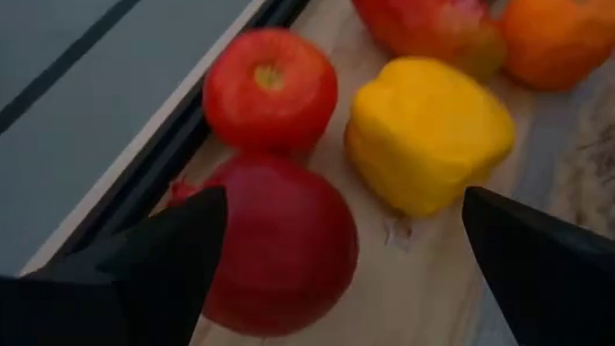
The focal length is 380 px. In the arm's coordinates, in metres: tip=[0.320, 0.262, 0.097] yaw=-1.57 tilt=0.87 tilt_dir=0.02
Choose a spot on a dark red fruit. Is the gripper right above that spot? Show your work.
Dark red fruit: at (281, 242)
Going straight down, the gripper lands at: (343, 273)
Offset right in the picture ≈ -0.023 m
Offset up in the picture ≈ -0.005 m, ignoring height (the point only appears above the landing spot because of the viewpoint)
Picture right, in the arm's axes = (cos(yaw), sin(yaw)) = (cos(-1.57), sin(-1.57)) = (0.001, -1.000)
Picture up, in the arm's axes = (-sin(yaw), cos(yaw)) = (1.000, 0.001)
Move = offset right * picture right + offset up * picture up = -0.023 * (0.001, -1.000) + (-0.005) * (1.000, 0.001) = (-0.005, 0.023) m
New position = tip + move = (0.320, 0.262) + (-0.005, 0.023) = (0.315, 0.285) m
Distance to move = sqrt((-0.005)^2 + 0.023^2) = 0.024 m
Lined up (within 0.02 m)? 0.024 >= 0.02, so no
